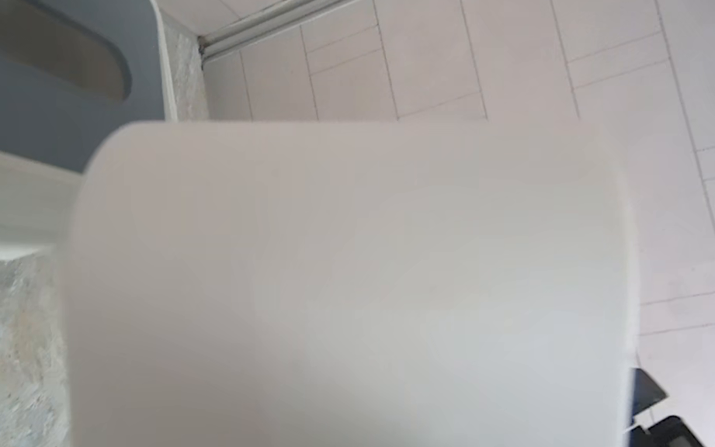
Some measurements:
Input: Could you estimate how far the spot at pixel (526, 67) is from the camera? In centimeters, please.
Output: About 80.4 cm.
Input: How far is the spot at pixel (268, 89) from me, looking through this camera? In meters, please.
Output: Somewhere near 0.899 m.
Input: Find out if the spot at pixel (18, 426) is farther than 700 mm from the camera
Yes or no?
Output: No.
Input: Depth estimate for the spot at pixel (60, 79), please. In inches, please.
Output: About 8.2 in from the camera.
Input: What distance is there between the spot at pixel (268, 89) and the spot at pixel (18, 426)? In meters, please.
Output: Close to 0.625 m.
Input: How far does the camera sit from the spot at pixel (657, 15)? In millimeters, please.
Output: Looks like 769 mm.
